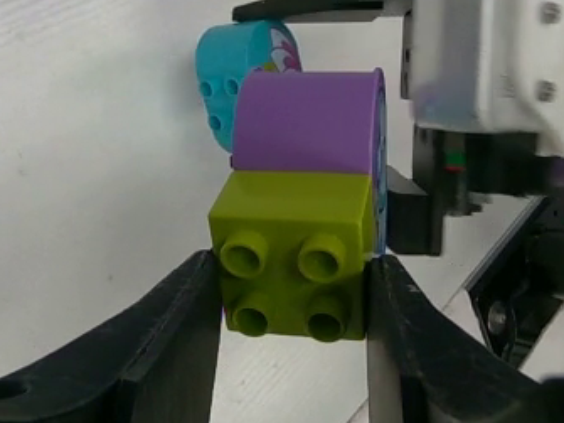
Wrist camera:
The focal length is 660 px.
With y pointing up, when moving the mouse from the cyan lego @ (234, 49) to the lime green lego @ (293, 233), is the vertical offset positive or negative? negative
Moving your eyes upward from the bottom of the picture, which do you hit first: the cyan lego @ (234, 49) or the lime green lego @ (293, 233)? the lime green lego
